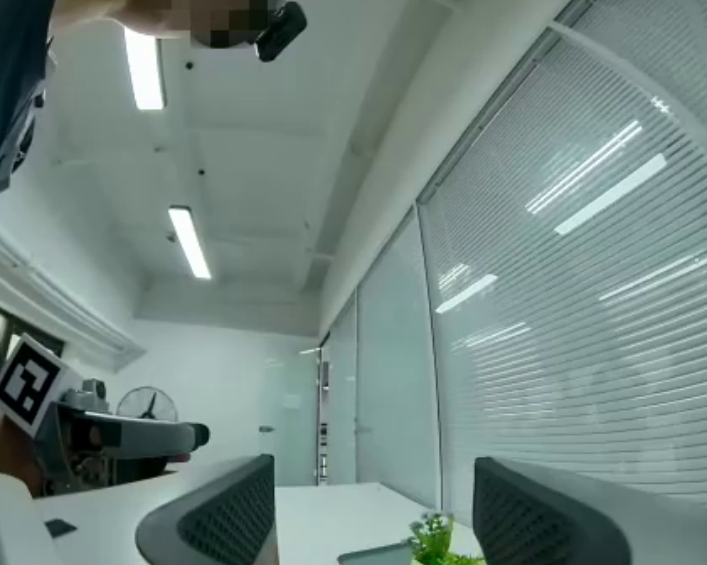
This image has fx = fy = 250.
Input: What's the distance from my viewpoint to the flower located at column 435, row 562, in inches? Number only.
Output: 10.6
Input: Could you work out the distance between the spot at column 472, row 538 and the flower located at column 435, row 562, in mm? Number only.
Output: 372
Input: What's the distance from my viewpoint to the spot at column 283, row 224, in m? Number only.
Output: 3.172
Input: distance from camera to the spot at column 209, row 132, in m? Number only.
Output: 2.055
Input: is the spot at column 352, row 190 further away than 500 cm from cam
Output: no
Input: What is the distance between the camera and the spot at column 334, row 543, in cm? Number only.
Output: 48.9
